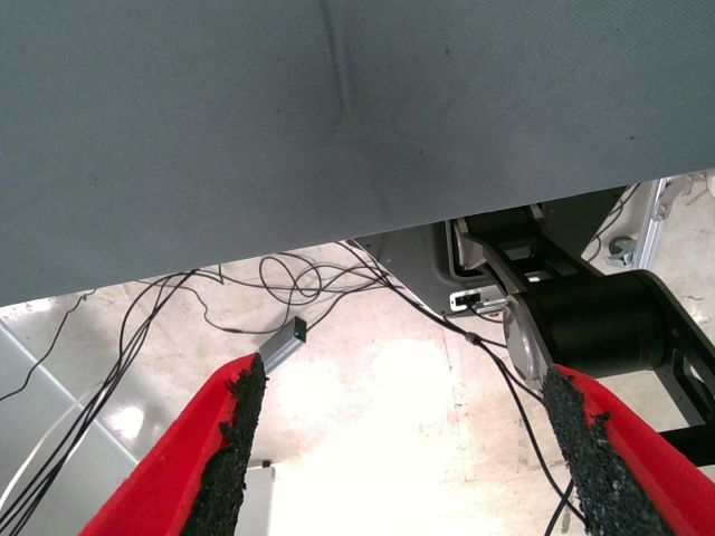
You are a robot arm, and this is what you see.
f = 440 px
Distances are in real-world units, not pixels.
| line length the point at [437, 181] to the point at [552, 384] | 150 mm |
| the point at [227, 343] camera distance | 1512 mm |
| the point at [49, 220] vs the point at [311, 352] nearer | the point at [49, 220] |
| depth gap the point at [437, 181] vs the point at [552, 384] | 132 mm |
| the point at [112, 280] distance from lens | 248 mm |
